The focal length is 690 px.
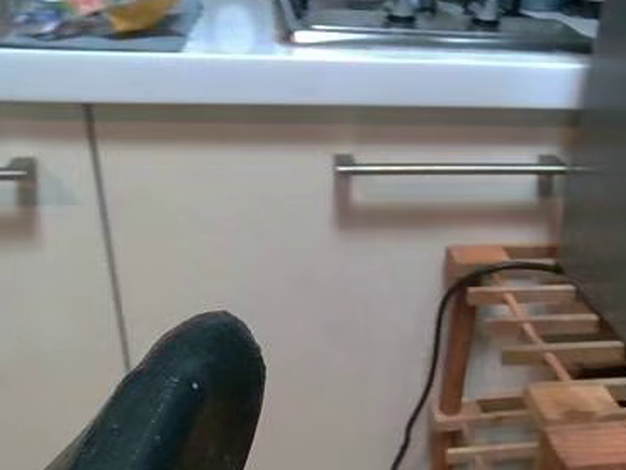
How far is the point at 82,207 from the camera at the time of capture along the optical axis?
561mm

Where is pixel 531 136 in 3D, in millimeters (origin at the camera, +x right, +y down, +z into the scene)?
(179, -81, 557)

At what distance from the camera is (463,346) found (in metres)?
0.593

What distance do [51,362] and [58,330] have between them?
0.034 metres

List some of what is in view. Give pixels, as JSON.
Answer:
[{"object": "cabinet", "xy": [277, 372]}]

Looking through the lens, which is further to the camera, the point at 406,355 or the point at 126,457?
the point at 406,355

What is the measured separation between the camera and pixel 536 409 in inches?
15.61

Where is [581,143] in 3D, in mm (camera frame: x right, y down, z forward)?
(198, -68, 498)

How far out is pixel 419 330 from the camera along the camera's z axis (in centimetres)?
64.0

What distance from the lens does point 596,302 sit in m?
0.486

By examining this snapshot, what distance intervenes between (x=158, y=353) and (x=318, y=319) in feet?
1.779

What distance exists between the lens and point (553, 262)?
56.7 centimetres

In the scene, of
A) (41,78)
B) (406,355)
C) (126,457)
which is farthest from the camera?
(406,355)

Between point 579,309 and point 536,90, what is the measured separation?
175 millimetres

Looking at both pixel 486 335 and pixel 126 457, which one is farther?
pixel 486 335

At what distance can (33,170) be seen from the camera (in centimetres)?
54.3

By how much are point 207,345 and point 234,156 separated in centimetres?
47.5

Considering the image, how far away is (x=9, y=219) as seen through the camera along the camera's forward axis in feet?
1.840
